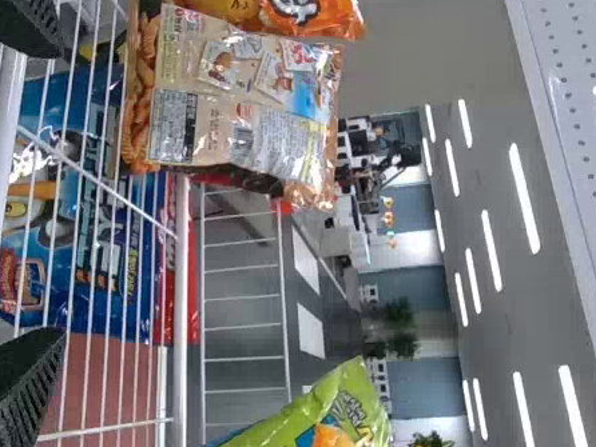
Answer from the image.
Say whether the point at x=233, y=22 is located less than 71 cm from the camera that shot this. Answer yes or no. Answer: yes
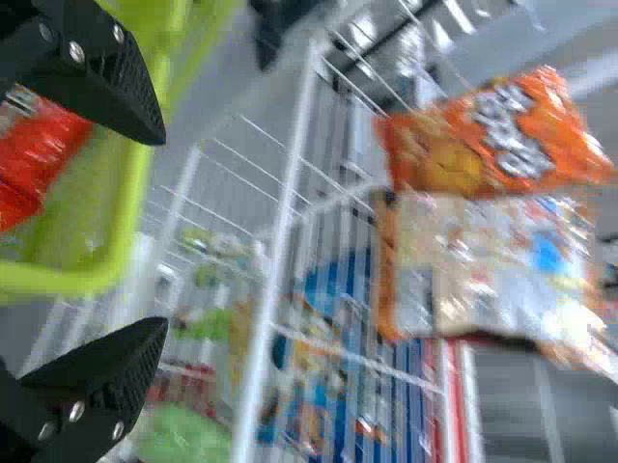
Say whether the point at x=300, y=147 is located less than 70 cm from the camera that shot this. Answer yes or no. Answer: yes
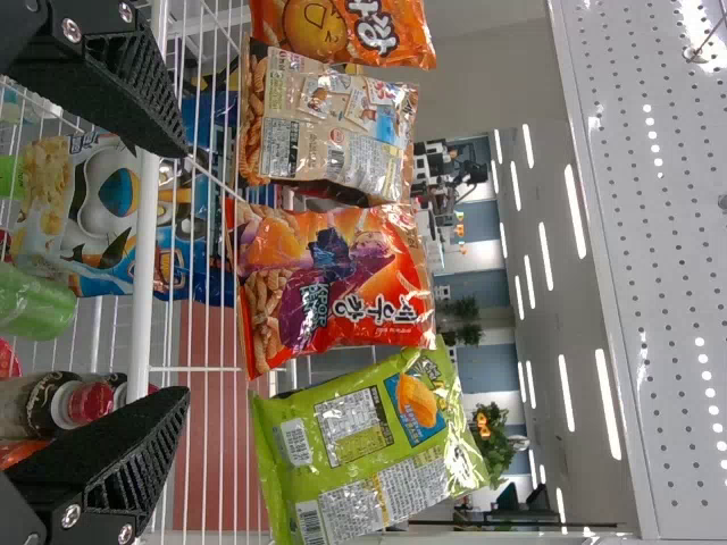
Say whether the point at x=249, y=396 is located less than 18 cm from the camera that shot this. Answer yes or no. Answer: no
